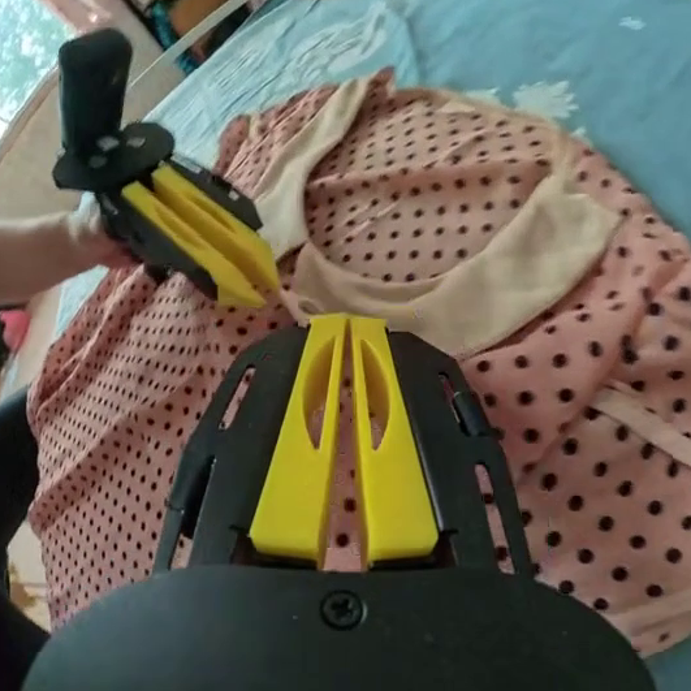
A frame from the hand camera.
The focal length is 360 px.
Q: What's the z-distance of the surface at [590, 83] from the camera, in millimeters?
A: The camera is 185 mm from the surface at [590, 83].
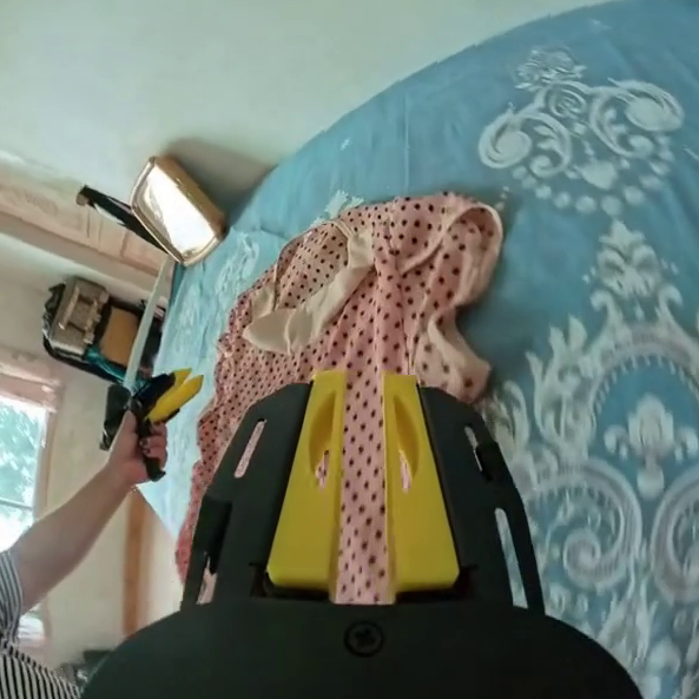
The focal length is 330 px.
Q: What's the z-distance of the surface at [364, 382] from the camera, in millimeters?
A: The camera is 316 mm from the surface at [364, 382].
